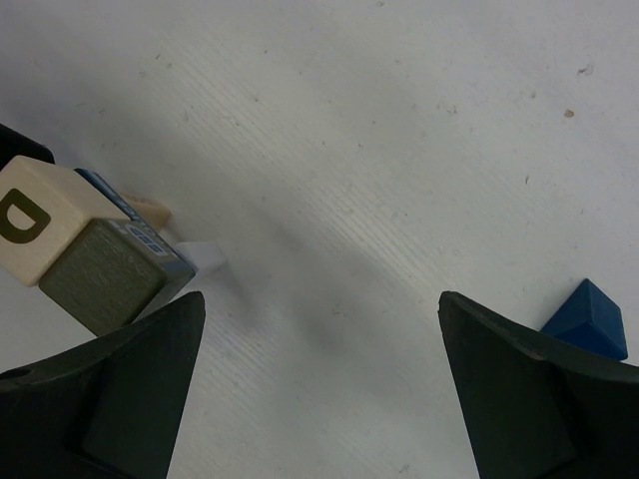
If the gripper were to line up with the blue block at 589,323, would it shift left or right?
right
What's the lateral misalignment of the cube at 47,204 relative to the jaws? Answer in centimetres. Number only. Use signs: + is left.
+8.2
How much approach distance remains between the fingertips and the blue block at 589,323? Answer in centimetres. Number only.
1.7
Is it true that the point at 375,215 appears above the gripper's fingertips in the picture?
yes
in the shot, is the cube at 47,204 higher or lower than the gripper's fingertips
higher
